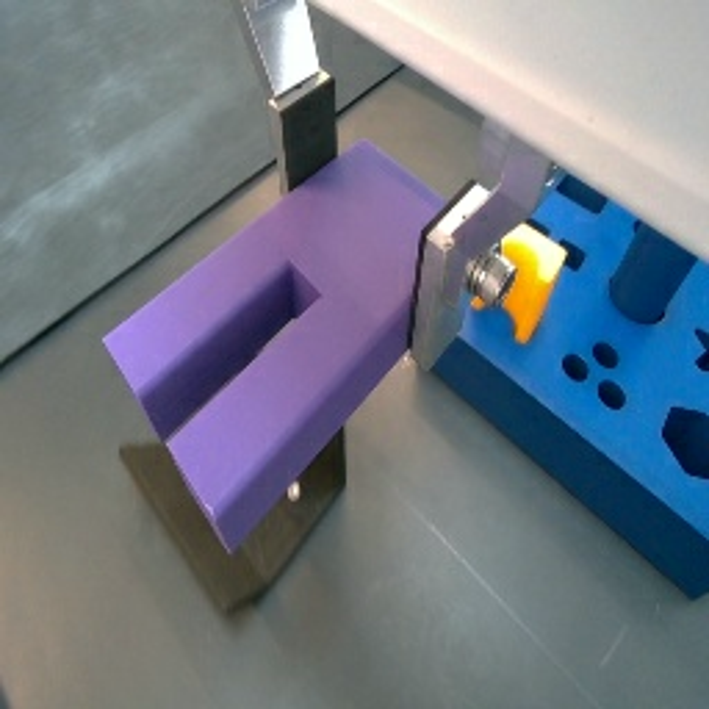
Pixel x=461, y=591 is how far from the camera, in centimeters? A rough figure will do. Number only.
29
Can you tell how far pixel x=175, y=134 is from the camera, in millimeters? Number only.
444
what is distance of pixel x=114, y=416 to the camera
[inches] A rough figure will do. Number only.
14
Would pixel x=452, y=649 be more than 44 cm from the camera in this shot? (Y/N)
N.
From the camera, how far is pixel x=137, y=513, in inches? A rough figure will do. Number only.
12
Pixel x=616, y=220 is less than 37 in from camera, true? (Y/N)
Y.
